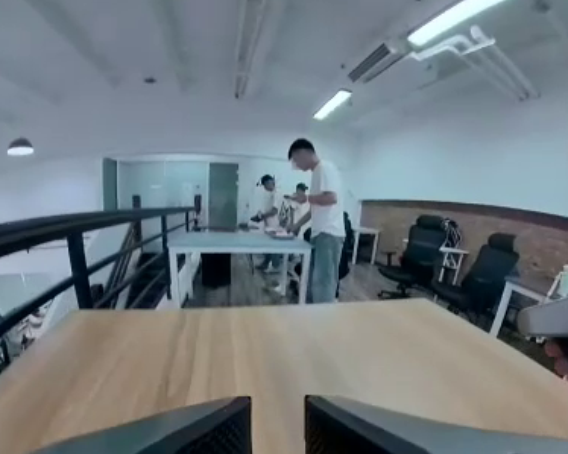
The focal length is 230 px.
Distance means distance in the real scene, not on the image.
Straight-line distance, point (351, 163) to point (120, 353): 563 cm.
The range from the camera to point (186, 305) is 212 cm.
Looking at point (222, 117) and point (351, 163), what sits nearer the lens is point (222, 117).
Between point (331, 258) and point (120, 353), the one lying at greater depth is point (331, 258).
